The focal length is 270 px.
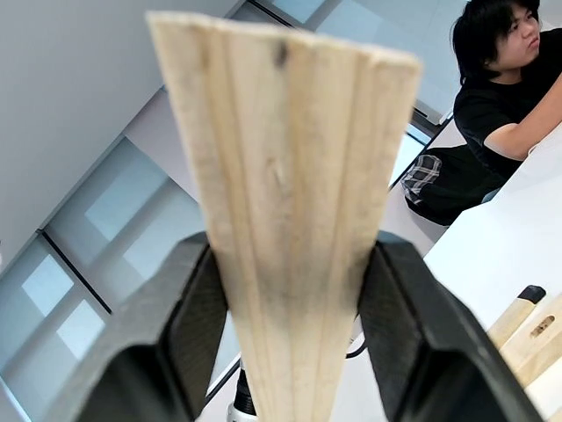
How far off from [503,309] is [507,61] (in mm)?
884

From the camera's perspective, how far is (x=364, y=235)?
0.232ft

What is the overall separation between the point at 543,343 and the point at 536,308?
80mm

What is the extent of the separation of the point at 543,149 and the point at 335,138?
0.876 meters

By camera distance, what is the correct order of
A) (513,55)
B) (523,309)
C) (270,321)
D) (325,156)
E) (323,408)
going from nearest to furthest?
(325,156) < (270,321) < (323,408) < (523,309) < (513,55)

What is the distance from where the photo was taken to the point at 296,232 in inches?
2.65

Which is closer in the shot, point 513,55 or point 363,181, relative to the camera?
point 363,181

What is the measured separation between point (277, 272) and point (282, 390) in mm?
65

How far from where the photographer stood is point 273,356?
9.6 centimetres

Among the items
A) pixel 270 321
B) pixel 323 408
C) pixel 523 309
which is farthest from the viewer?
pixel 523 309

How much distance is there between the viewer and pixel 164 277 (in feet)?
0.207

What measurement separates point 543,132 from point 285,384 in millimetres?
965

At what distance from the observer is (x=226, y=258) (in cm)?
7.4

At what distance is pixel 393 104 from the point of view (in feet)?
0.189

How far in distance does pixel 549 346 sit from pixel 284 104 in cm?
32.7

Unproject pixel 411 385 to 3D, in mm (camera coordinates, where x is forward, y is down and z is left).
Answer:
(58, 35, -28)

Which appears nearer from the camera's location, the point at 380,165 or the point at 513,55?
the point at 380,165

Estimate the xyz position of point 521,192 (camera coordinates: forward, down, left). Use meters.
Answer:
(0.580, -0.069, -0.515)

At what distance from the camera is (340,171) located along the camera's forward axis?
0.062 m

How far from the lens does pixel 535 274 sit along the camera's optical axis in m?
0.352

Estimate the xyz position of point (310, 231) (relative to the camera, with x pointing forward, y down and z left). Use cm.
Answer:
(6.7, 0.2, -0.6)

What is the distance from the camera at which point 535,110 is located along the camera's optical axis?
723mm

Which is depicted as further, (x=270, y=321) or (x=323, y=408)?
(x=323, y=408)
